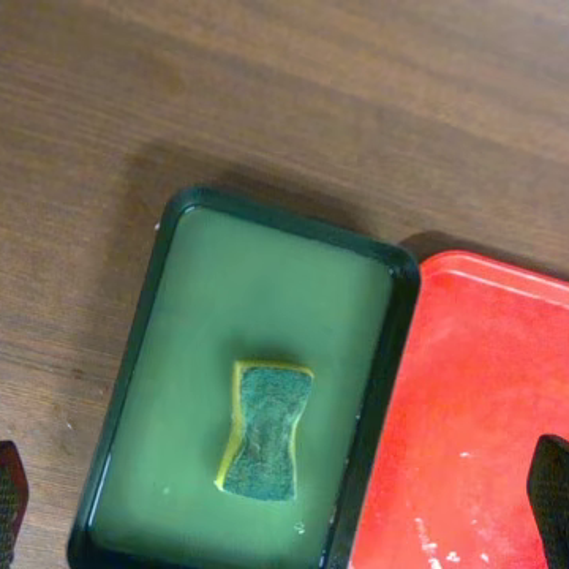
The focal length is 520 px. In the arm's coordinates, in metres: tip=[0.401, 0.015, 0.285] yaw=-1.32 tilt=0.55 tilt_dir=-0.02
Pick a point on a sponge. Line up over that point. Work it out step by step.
Sponge: pixel (256, 474)
Where the gripper would land: (216, 359)
Error right in the picture ≈ 0.028 m
Error up in the picture ≈ -0.079 m
Picture right, in the arm's axes = (cos(yaw), sin(yaw)) = (cos(-1.32), sin(-1.32)) = (0.248, -0.969)
Picture up, in the arm's axes = (-sin(yaw), cos(yaw)) = (0.969, 0.248)
Move = error right * picture right + error up * picture up = 0.028 * (0.248, -0.969) + (-0.079) * (0.969, 0.248) = (-0.070, -0.047) m
Goal = tip + move = (0.401, 0.015) + (-0.070, -0.047) = (0.331, -0.032) m
Distance to move = sqrt((-0.070)^2 + (-0.047)^2) = 0.084 m
Lined up already (within 0.02 m)? 0.084 >= 0.02, so no
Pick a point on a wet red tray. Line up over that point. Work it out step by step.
Wet red tray: pixel (538, 357)
Where the gripper would land: (216, 359)
Error right in the picture ≈ 0.267 m
Error up in the picture ≈ -0.001 m
Picture right, in the arm's axes = (cos(yaw), sin(yaw)) = (cos(-1.32), sin(-1.32)) = (0.248, -0.969)
Picture up, in the arm's axes = (-sin(yaw), cos(yaw)) = (0.969, 0.248)
Move = error right * picture right + error up * picture up = 0.267 * (0.248, -0.969) + (-0.001) * (0.969, 0.248) = (0.065, -0.259) m
Goal = tip + move = (0.401, 0.015) + (0.065, -0.259) = (0.466, -0.244) m
Distance to move = sqrt(0.065^2 + (-0.259)^2) = 0.267 m
Lined up already (within 0.02 m)? 0.267 >= 0.02, so no
